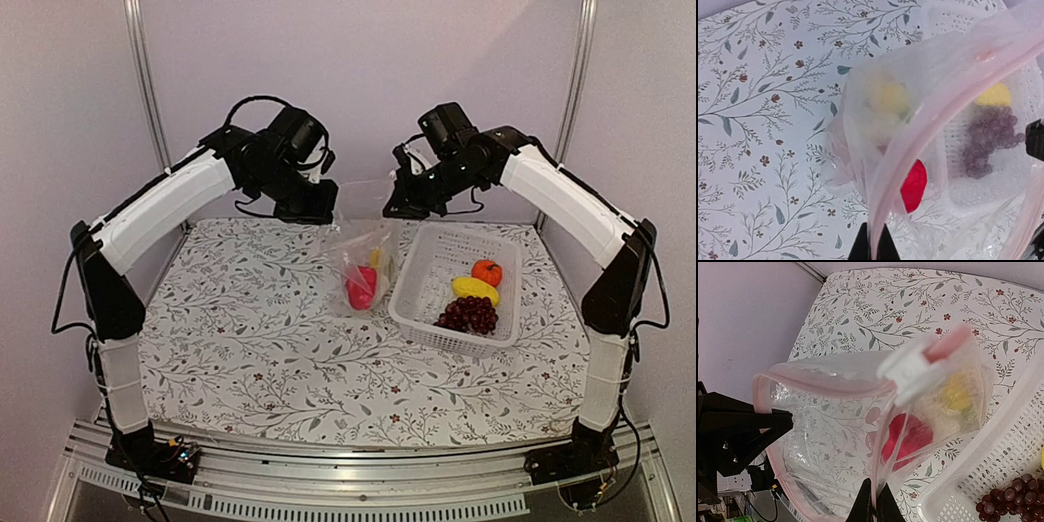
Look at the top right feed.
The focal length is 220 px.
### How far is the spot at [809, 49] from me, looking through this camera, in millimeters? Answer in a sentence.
From the viewpoint of this photo, the spot at [809, 49] is 376 mm away.

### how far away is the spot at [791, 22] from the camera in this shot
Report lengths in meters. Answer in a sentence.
From the viewpoint of this photo, the spot at [791, 22] is 0.378 m away.

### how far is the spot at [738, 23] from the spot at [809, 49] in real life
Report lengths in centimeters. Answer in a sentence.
The vector from the spot at [809, 49] to the spot at [738, 23] has a length of 16.5 cm.

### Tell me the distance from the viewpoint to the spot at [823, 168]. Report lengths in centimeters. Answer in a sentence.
The camera sees the spot at [823, 168] at a depth of 35.1 cm.

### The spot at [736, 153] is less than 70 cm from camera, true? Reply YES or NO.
YES

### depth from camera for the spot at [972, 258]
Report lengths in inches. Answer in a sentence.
The z-distance from the camera to the spot at [972, 258] is 14.5 in.

